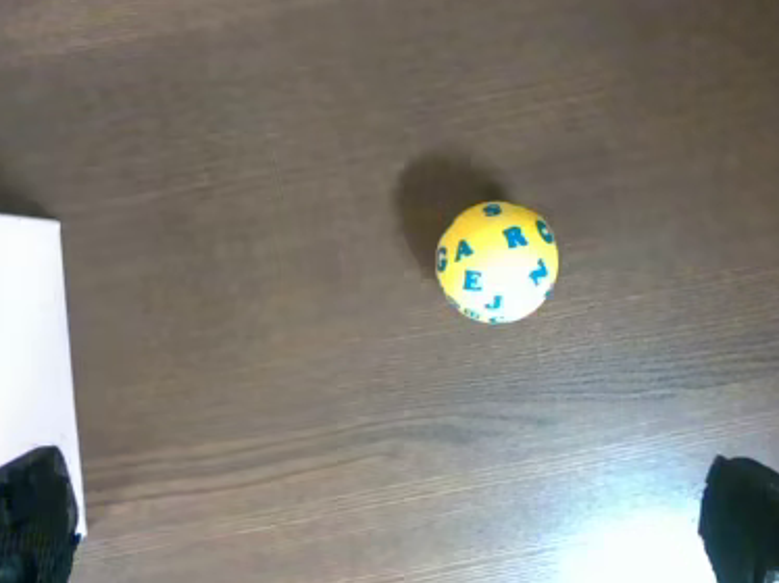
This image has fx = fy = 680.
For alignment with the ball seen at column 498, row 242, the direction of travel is right.
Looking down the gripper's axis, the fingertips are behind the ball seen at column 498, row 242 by 242 millimeters.
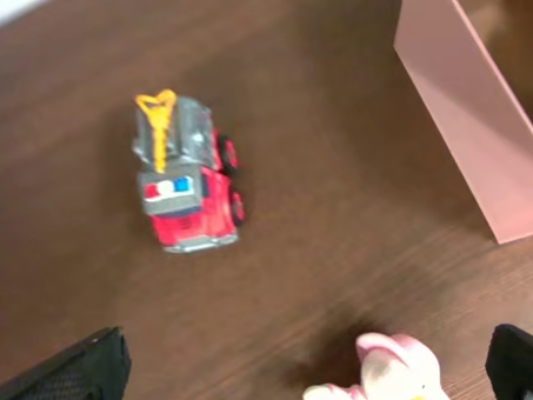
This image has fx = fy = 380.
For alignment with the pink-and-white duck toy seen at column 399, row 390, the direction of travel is right.
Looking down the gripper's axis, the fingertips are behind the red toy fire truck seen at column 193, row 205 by 152 millimeters.
